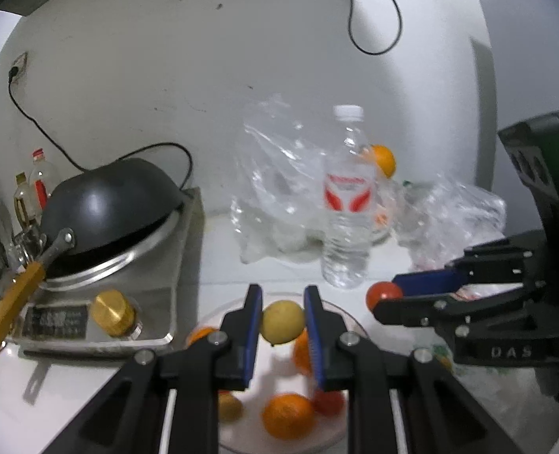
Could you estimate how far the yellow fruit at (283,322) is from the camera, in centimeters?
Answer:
11.4 cm
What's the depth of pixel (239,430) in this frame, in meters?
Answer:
0.138 m
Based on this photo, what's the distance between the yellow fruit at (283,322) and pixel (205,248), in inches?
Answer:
13.9 in
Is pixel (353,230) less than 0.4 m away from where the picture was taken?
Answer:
Yep
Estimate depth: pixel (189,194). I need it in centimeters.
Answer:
51.2 cm
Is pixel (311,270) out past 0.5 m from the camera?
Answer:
Nope
